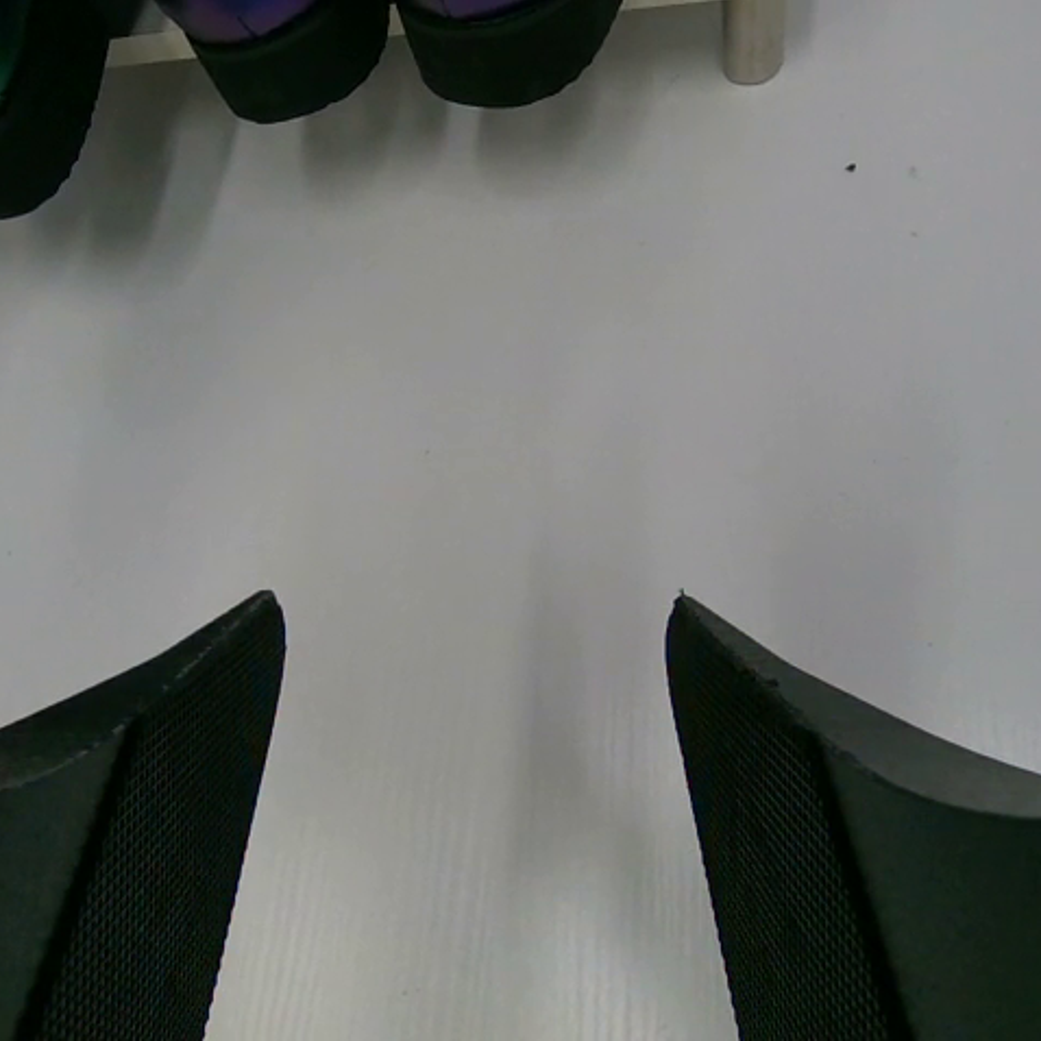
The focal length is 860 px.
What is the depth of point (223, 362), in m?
0.387
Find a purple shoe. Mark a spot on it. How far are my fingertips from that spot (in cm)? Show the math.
Where the fingertips would meet: pixel (470, 620), depth ~ 14.9 cm
Purple shoe: pixel (491, 51), depth ~ 27.9 cm
Ahead = object depth - fingertip depth = 27.9 - 14.9 = 13.0 cm
Right of the fingertips ~ 0.4 cm
Down from the fingertips ~ -17.1 cm
Distance = sqrt(ahead**2 + right**2 + down**2) = sqrt(13.0**2 + 0.4**2 + (-17.1)**2) = 21.5 cm
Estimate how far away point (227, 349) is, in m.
0.388
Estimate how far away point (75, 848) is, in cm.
7.7
